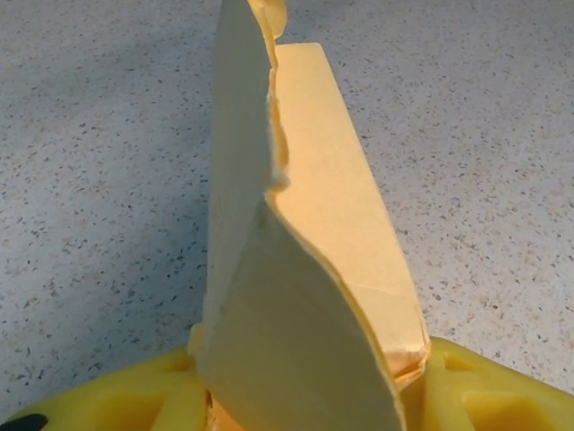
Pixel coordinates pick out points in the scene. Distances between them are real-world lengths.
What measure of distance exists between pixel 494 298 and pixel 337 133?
0.147m

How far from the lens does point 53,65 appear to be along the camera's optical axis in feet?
1.246

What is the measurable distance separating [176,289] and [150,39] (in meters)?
0.275

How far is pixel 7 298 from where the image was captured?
0.225 metres

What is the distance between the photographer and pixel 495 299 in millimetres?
223

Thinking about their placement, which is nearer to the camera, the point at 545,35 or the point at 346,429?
the point at 346,429

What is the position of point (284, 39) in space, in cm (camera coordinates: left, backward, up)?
(0.2, -41.7, 16.0)

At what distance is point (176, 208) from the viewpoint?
267 millimetres

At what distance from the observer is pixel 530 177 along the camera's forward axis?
28.6cm

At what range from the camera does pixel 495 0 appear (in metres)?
0.493

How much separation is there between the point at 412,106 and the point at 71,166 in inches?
9.36

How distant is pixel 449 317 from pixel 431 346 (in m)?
0.145

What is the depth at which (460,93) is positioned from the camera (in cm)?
35.6

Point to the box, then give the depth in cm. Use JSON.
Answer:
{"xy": [332, 210], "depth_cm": 9.9}

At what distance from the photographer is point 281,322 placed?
6.4 centimetres

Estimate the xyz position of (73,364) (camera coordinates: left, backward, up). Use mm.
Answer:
(90, -202, -63)

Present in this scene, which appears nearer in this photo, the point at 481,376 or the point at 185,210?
the point at 481,376

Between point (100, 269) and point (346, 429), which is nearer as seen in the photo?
point (346, 429)
